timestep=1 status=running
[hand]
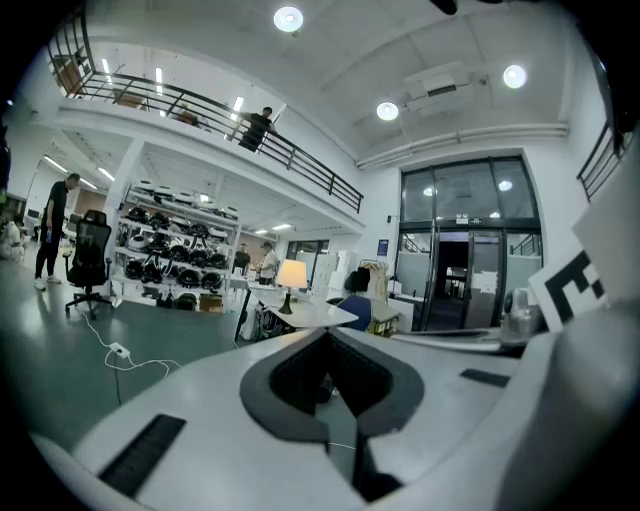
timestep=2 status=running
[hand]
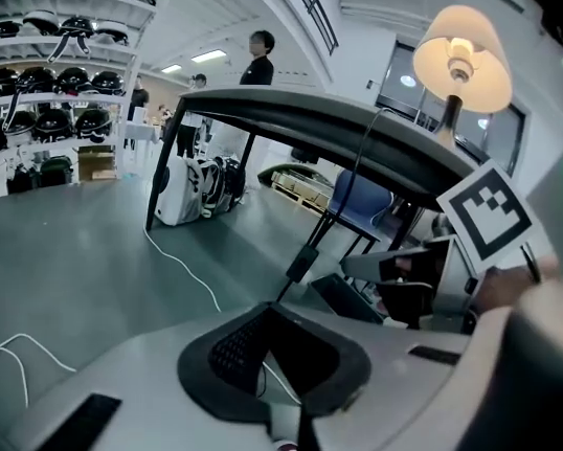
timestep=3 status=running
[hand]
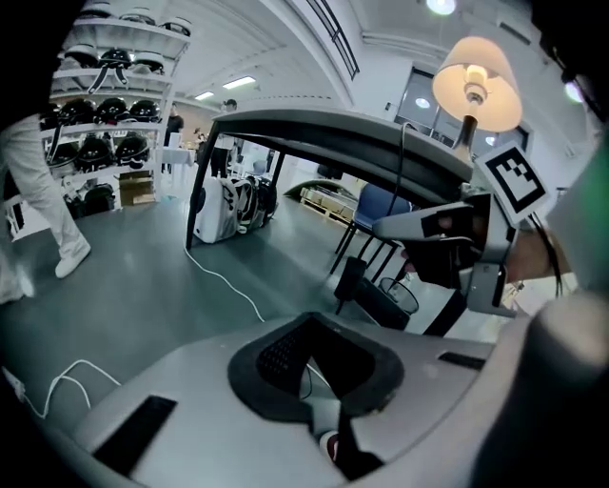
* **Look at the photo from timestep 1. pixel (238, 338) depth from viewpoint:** 1.59 m.
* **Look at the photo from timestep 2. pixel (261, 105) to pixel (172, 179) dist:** 0.68 m.
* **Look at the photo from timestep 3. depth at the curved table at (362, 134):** 0.25 m.
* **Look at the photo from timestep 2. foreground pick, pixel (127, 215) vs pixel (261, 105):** Pixel (261, 105).
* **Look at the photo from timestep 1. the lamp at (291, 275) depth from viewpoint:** 0.93 m.
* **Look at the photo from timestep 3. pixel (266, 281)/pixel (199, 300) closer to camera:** Pixel (199, 300).
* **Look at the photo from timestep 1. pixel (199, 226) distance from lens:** 2.01 m.
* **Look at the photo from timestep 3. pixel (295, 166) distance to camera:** 3.19 m.
